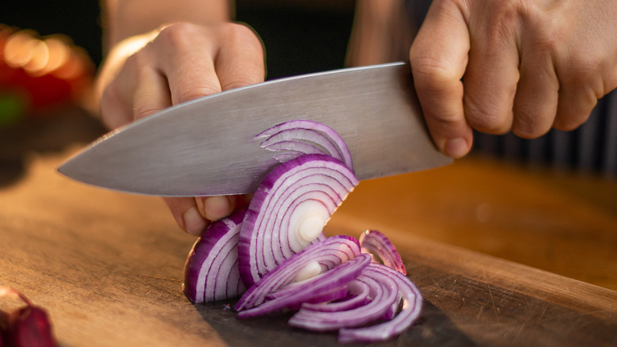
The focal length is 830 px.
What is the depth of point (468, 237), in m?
0.521
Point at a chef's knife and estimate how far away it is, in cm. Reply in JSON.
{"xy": [251, 110], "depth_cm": 41.2}
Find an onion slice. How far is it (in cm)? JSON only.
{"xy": [312, 287], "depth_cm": 38.4}
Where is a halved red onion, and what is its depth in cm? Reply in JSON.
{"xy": [290, 211], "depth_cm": 40.5}
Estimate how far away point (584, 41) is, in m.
0.427
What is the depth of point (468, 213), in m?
0.557
